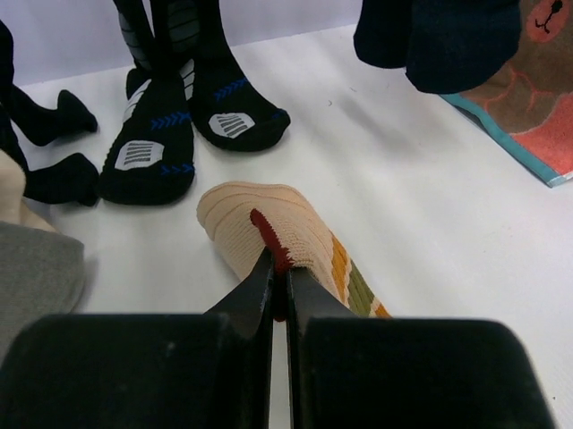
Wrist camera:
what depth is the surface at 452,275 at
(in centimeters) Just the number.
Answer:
25.9
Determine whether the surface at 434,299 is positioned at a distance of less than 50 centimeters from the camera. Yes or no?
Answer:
Yes.
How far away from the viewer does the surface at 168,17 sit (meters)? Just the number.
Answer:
0.352
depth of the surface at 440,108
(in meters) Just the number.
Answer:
0.401
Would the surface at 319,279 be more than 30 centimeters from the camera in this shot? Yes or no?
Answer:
No.
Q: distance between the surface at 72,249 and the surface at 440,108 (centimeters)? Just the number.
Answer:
39.0
